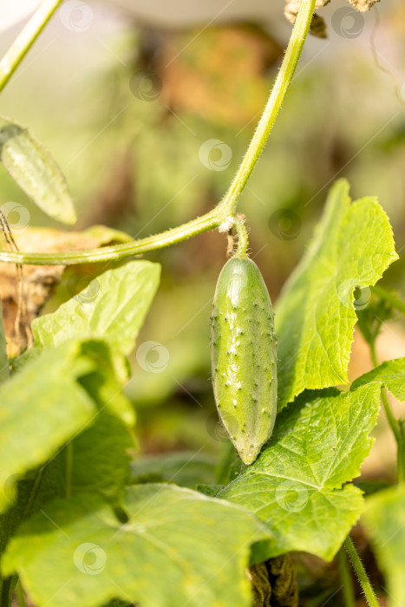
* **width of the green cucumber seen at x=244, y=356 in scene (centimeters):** 2.7
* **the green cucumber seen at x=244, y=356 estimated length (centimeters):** 8.8
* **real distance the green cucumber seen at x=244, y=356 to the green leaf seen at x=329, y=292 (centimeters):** 7.6
